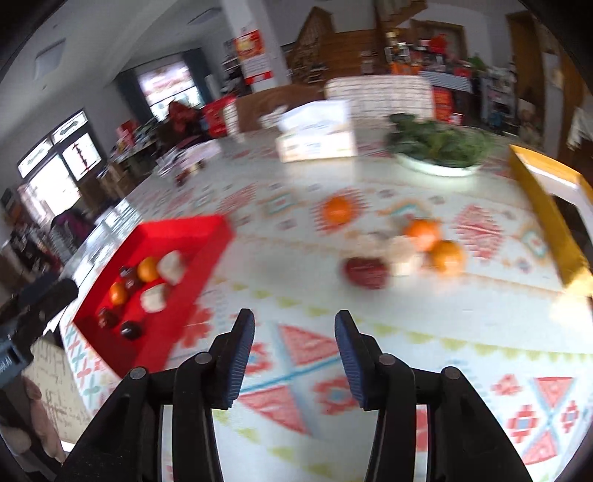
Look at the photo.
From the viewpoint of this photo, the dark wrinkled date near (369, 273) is 17.9 cm away.
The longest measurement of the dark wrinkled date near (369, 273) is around 3.7 cm.
